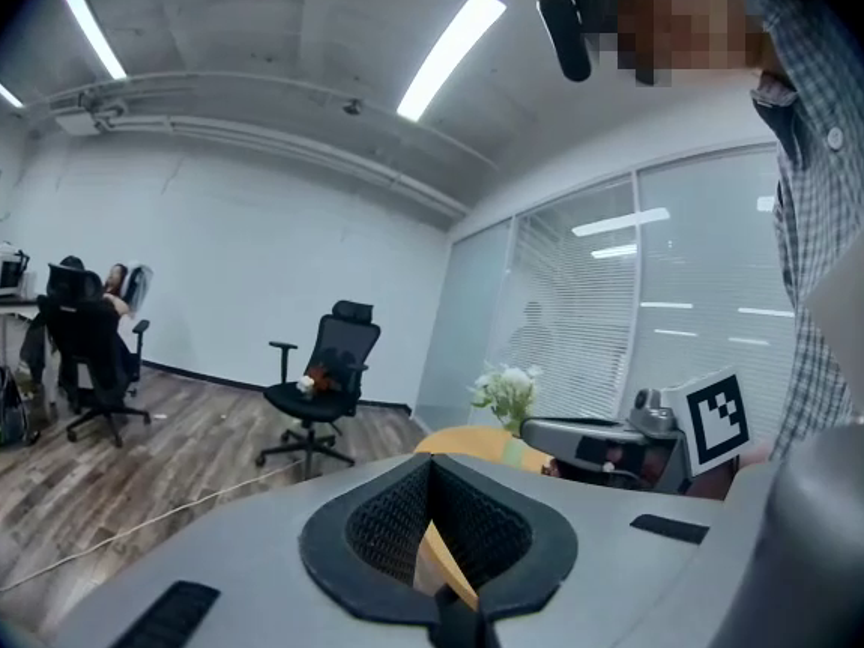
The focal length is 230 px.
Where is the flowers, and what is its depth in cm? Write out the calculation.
Pixel: (507, 394)
Edges: (481, 374), (532, 406)
Size in the image = sqrt((532 - 481)^2 + (406 - 374)^2) = 60 px
Real size: about 16.0 cm
Distance = focal length * real size / size in the image = 230 * 16.0 / 60 = 61.3 cm
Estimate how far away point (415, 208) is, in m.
2.764
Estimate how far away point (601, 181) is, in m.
1.107
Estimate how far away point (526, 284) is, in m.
1.649
